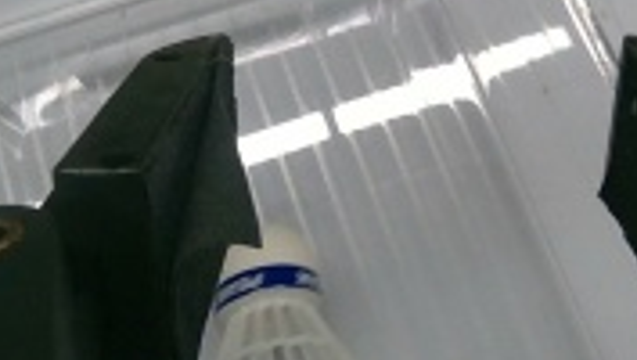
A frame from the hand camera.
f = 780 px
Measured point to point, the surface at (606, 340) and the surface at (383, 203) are 69 mm apart.
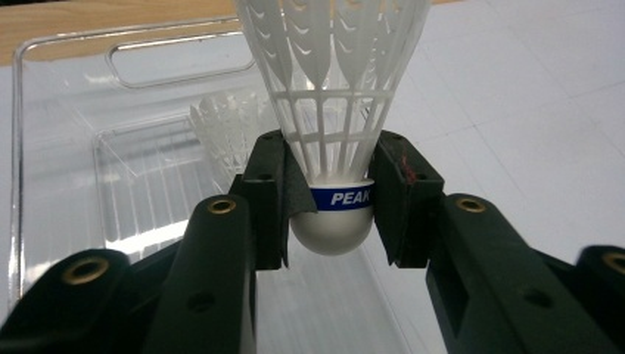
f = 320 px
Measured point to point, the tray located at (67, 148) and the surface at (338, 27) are 228 mm apart.
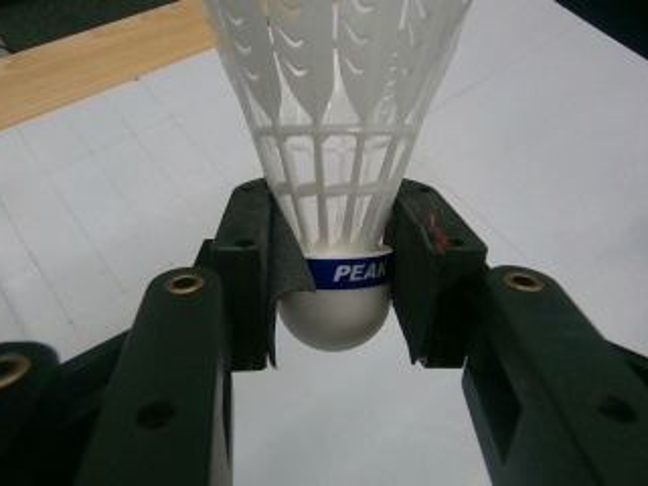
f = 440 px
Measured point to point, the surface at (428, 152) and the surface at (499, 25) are 189 mm apart.
